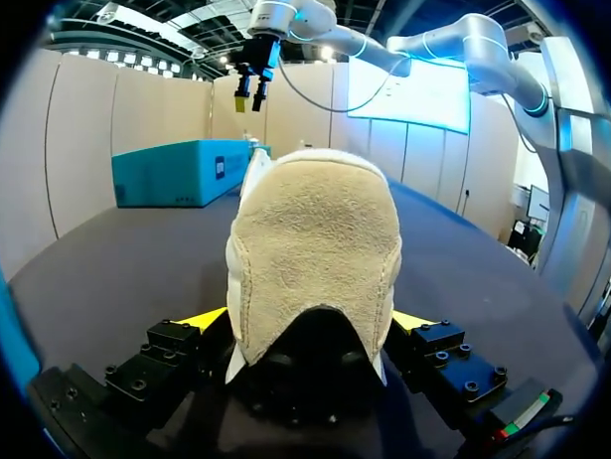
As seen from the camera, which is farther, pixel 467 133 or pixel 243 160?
pixel 467 133

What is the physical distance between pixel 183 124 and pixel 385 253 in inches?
113.59

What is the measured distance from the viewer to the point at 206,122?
94.57 inches

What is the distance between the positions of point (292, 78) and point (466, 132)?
1.894 meters

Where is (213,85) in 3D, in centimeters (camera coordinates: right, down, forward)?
(-128.1, -199.2, 220.4)

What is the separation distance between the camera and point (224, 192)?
50.5cm

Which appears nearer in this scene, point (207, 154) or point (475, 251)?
point (475, 251)

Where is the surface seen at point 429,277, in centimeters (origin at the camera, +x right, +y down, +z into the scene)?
(14.3, 5.5, 20.8)

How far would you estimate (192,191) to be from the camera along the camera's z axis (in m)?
0.383

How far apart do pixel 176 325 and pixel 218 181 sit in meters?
0.450

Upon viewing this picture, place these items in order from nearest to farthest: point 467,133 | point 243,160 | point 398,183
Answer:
point 243,160 → point 398,183 → point 467,133

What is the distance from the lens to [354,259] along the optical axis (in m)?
0.062

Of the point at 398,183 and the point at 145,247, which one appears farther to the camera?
the point at 398,183

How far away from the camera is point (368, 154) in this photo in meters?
2.065

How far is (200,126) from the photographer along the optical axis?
7.697ft

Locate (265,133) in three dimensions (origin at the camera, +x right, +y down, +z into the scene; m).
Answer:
(-0.481, -1.159, 2.325)

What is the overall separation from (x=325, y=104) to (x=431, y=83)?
3.853ft

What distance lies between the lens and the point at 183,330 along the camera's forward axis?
0.065 meters

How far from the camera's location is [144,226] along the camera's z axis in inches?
11.68

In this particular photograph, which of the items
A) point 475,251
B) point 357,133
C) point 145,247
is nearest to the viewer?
point 145,247

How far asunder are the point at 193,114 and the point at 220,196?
2533 mm

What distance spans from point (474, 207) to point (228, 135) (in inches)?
128.55

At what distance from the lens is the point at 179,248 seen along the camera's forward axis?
23.7 cm
